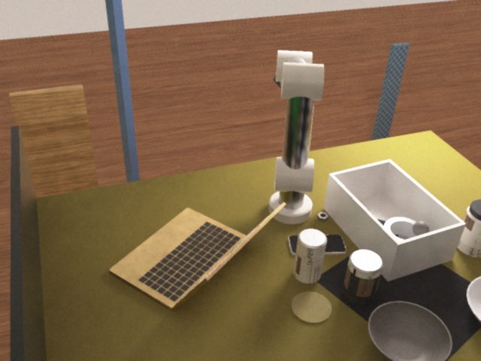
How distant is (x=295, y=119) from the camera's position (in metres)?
1.301

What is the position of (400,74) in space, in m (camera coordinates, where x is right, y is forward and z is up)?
(0.964, 3.149, 0.642)

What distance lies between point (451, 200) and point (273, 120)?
7.730 ft

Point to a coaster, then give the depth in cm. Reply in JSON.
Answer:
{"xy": [311, 307], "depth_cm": 117.8}

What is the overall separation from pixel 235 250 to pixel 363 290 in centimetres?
30.9

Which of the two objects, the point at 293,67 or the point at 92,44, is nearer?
the point at 293,67

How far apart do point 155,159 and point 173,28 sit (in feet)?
7.871

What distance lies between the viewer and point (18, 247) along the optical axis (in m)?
0.986

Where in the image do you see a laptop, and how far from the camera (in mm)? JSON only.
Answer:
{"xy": [182, 257], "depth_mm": 1284}

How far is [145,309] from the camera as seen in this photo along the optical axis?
45.86 inches

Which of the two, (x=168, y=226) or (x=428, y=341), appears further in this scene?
(x=168, y=226)

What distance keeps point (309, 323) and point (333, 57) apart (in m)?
3.993

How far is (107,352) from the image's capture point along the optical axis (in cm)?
107.1

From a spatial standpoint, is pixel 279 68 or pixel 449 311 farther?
pixel 279 68

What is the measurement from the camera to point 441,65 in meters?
4.736

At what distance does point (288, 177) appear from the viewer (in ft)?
4.418

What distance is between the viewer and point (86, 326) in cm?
112.3

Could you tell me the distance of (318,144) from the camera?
11.667 ft

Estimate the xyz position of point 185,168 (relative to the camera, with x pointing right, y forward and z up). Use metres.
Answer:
(-0.346, 3.266, 0.073)
